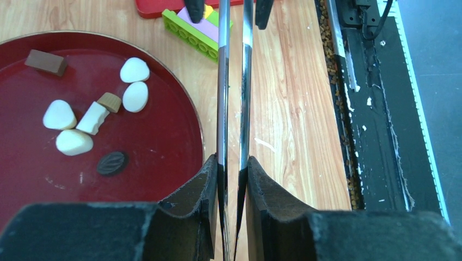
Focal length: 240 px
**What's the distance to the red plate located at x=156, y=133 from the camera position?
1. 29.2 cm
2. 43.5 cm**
1. 29.2 cm

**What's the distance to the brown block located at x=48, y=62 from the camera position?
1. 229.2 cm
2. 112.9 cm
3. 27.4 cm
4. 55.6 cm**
3. 27.4 cm

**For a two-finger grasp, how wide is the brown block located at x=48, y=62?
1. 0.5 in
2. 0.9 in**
2. 0.9 in

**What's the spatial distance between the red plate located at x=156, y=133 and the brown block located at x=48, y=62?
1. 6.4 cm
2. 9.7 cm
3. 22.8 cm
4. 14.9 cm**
4. 14.9 cm

